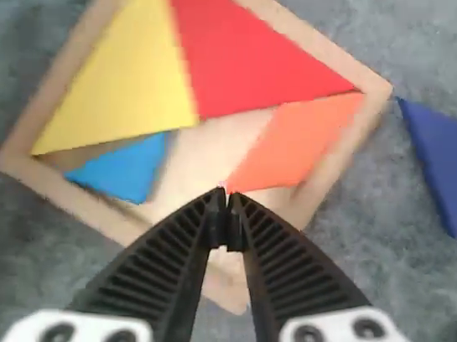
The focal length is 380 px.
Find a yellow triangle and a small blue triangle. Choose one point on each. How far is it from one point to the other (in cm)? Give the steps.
Yellow triangle: pixel (126, 87), depth ≈ 16.7 cm
Small blue triangle: pixel (122, 168), depth ≈ 17.0 cm
Gap across the image ≈ 3.6 cm
Depth gap = 17.0 − 16.7 = 0.3 cm
Straight-line distance = √(gap across the image² + depth gap²) = √(3.6² + 0.3²) = 3.6 cm
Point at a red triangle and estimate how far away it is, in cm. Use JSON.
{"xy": [246, 57], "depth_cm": 16.8}
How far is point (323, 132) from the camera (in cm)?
17.2
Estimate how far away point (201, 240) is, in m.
0.106
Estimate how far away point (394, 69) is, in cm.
17.7
